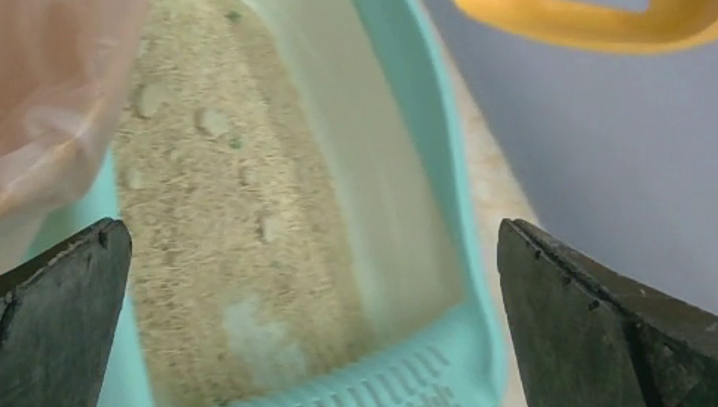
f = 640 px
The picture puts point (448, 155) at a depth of 47.6 cm.
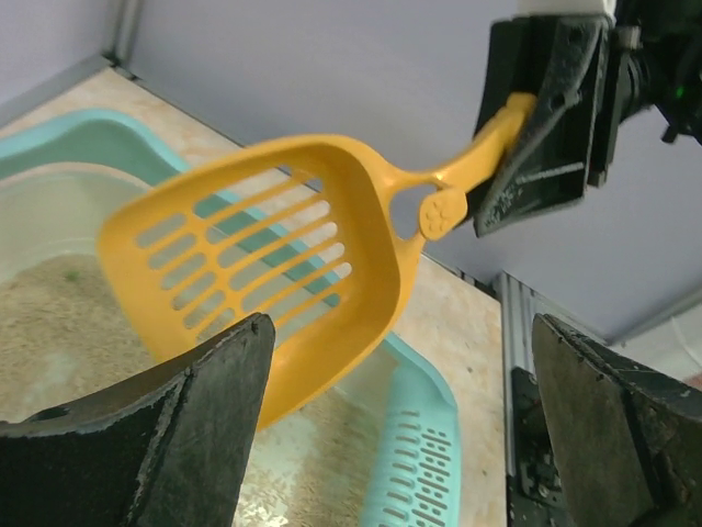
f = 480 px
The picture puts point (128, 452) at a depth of 7.5 cm.
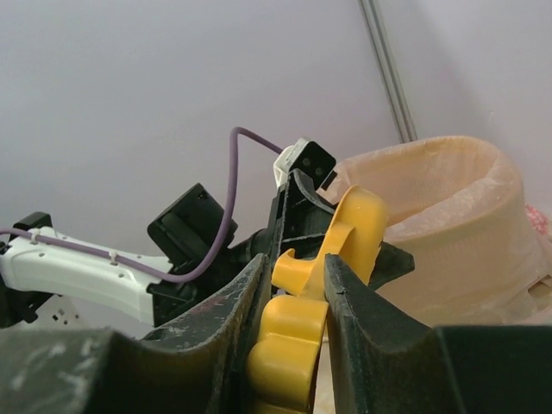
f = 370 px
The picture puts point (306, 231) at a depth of 29.7 cm.
